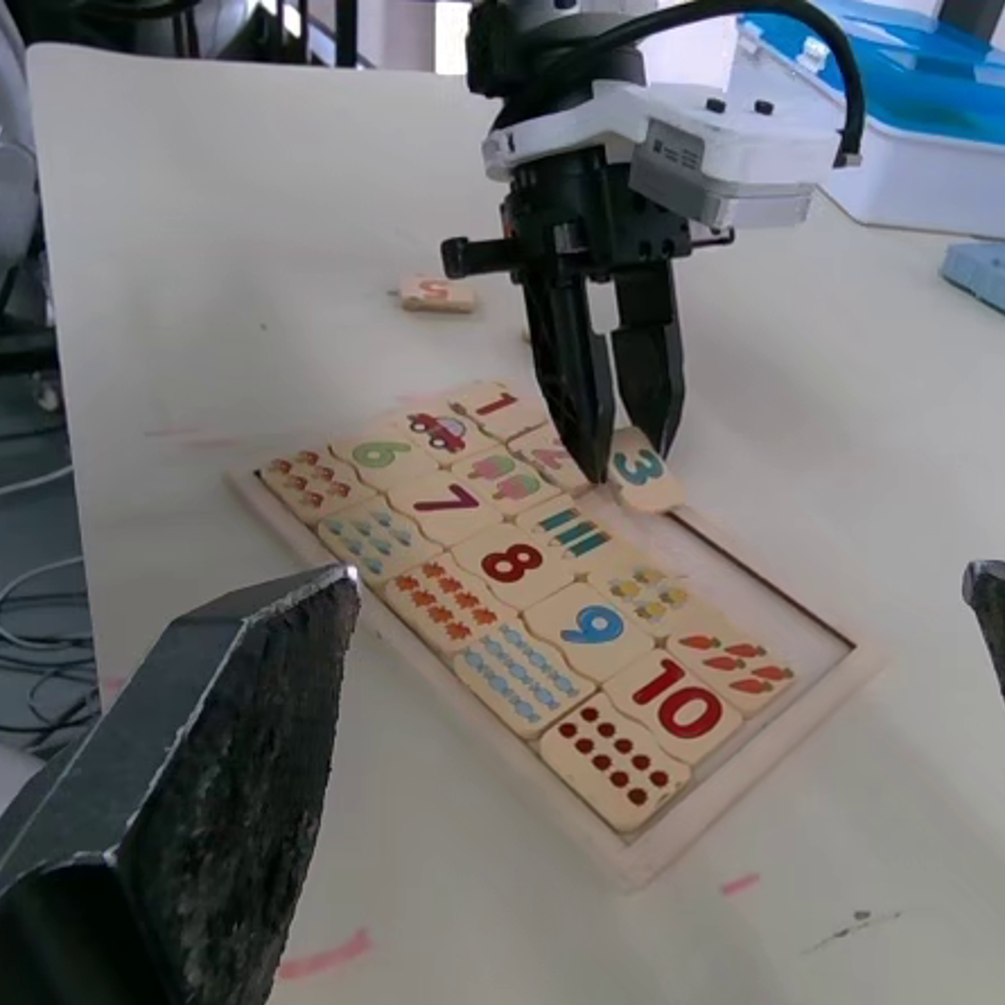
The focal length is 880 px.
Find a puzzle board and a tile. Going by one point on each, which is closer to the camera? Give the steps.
Puzzle board: pixel (631, 671), depth ≈ 26.5 cm
Tile: pixel (615, 766), depth ≈ 23.8 cm
Depths: 23.8 < 26.5
Closer: tile
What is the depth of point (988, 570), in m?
0.100
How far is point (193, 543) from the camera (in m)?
0.284
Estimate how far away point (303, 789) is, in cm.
8.3
